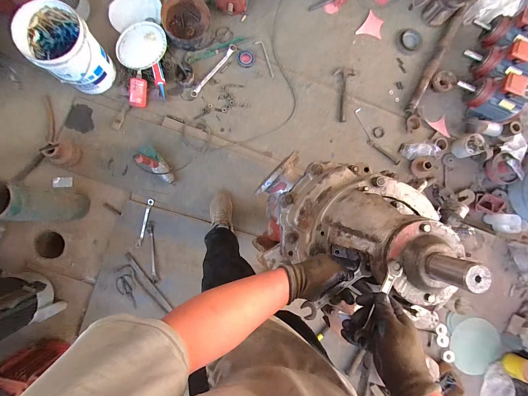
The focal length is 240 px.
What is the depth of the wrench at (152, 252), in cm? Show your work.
Opposite edges: (149, 222), (156, 282)
Real size across the view ≈ 32.2 cm
Size in the image = sqrt((156 - 149)^2 + (282 - 222)^2) = 60 px
Distance from the camera = focal length * real size / size in the image = 240 * 32.2 / 60 = 128.8 cm
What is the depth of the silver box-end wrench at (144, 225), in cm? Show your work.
Opposite edges: (151, 198), (138, 247)
Real size across the view ≈ 27.3 cm
Size in the image = sqrt((151 - 138)^2 + (247 - 198)^2) = 51 px
Distance from the camera = focal length * real size / size in the image = 240 * 27.3 / 51 = 128.5 cm
